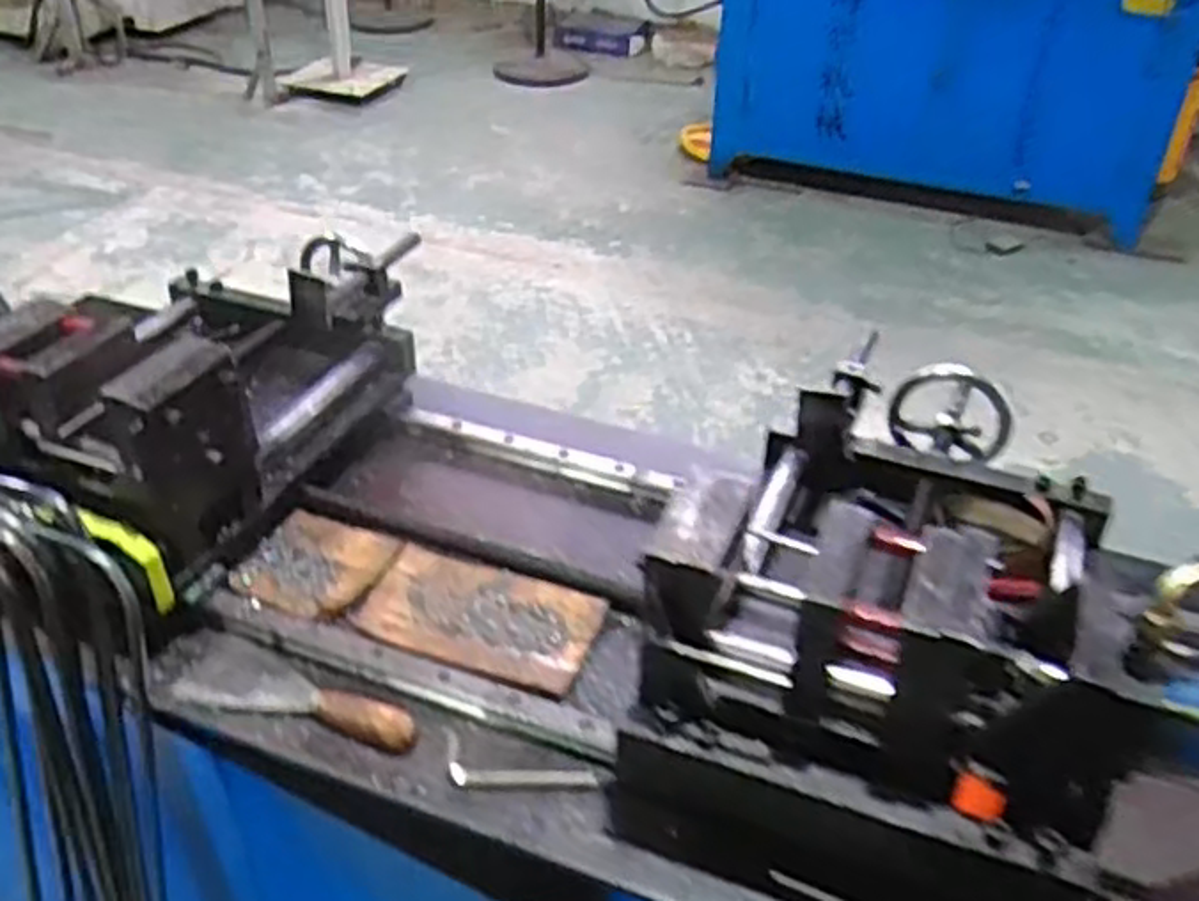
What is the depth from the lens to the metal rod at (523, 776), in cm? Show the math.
Opposite edges: (447, 773), (599, 784)
True size across the view: about 11.1 cm
Size in the image = sqrt((599 - 447)^2 + (784 - 773)^2) = 152 px
Focal length: about 1090 px
Distance = focal length * true size / size in the image = 1090 * 11.1 / 152 = 79.6 cm
